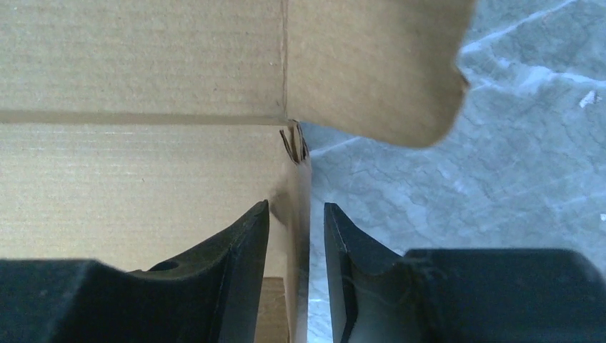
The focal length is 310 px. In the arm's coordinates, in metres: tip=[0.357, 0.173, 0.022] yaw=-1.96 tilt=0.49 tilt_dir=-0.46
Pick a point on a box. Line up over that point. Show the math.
Box: at (161, 91)
Spot straight below the gripper: (296, 198)
Error right in the image ≈ -0.060 m
Error up in the image ≈ 0.053 m
Image right, in the arm's axes = (cos(yaw), sin(yaw)) = (cos(-1.96), sin(-1.96)) = (-0.379, -0.925)
Image up, in the arm's axes = (-sin(yaw), cos(yaw)) = (0.925, -0.379)
Move = error right · image right + error up · image up = -0.060 · (-0.379, -0.925) + 0.053 · (0.925, -0.379) = (0.072, 0.035) m
Target = tip + move = (0.357, 0.173) + (0.072, 0.035) = (0.429, 0.208) m
Length of the move = √(0.072² + 0.035²) = 0.080 m
Lined up before moving (within 0.02 m)? 0.080 ≥ 0.02, so no
